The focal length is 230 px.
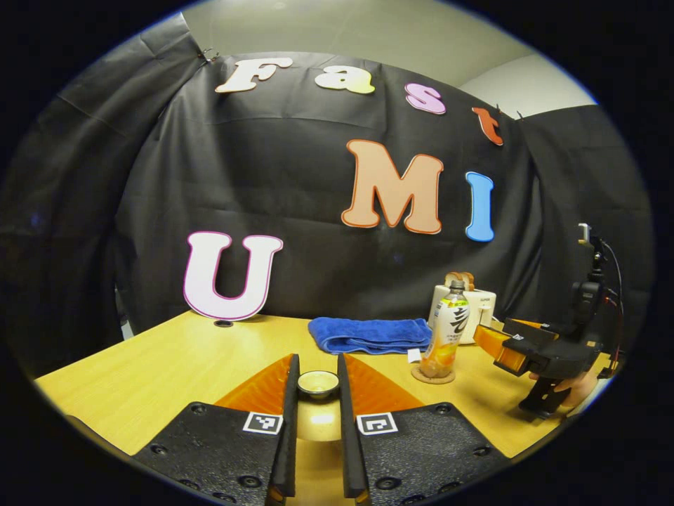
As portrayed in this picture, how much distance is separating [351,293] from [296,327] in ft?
0.646

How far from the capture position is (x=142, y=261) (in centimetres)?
46.1

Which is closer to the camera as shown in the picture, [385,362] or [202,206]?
[385,362]

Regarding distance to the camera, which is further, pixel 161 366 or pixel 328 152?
pixel 328 152

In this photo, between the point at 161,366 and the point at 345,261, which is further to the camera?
the point at 345,261

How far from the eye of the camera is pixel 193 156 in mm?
556

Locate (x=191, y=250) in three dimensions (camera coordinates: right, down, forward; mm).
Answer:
(-442, -10, 582)

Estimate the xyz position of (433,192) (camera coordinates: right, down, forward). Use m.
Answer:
(0.313, -0.218, 0.655)

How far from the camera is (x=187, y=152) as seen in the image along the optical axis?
545 millimetres

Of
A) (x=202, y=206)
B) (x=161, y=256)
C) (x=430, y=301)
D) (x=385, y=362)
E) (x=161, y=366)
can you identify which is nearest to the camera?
(x=161, y=366)

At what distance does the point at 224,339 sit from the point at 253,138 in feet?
2.196

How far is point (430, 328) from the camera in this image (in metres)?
0.607

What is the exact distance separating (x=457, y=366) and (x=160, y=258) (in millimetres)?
815

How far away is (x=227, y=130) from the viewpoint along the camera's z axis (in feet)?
1.938

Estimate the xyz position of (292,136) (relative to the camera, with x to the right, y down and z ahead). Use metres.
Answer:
(-0.135, -0.421, 0.618)

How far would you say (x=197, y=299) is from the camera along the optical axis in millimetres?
538

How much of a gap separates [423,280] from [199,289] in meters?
0.678

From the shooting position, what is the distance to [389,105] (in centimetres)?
64.7

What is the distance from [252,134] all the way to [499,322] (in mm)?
1152

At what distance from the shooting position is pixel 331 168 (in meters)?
0.631

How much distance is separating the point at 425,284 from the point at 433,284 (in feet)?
0.094

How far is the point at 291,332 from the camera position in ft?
1.753

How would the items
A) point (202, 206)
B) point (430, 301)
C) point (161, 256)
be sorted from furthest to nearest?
1. point (430, 301)
2. point (202, 206)
3. point (161, 256)
